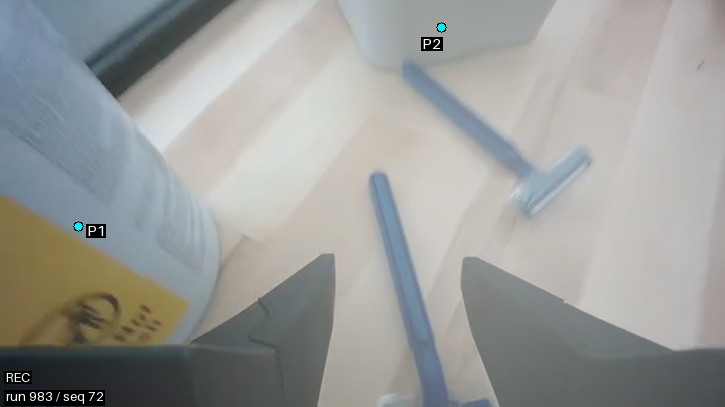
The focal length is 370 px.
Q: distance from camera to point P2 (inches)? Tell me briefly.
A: The camera is separated from point P2 by 8 in.
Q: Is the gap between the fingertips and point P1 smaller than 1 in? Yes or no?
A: no
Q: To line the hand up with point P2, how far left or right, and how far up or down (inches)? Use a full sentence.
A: To center point P2 on the tool axis, the gripper moves 1 in right and 3 in up.
